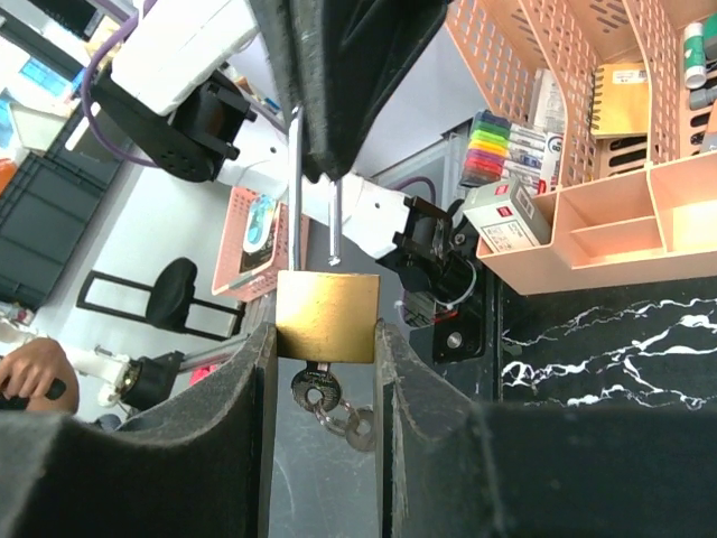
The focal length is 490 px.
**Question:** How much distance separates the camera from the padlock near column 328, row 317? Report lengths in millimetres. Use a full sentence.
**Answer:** The padlock near column 328, row 317 is at a depth of 139 mm.

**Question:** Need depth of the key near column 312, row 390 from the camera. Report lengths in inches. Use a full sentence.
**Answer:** The key near column 312, row 390 sits 5.7 in from the camera.

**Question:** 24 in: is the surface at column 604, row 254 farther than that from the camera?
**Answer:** No

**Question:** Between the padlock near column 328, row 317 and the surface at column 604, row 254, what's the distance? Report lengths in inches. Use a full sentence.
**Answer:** The actual distance between the padlock near column 328, row 317 and the surface at column 604, row 254 is close to 16.5 in.

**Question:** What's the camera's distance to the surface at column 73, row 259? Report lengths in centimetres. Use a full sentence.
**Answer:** From the lens, the surface at column 73, row 259 is about 209.7 cm away.

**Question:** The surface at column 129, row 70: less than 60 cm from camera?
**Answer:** Yes

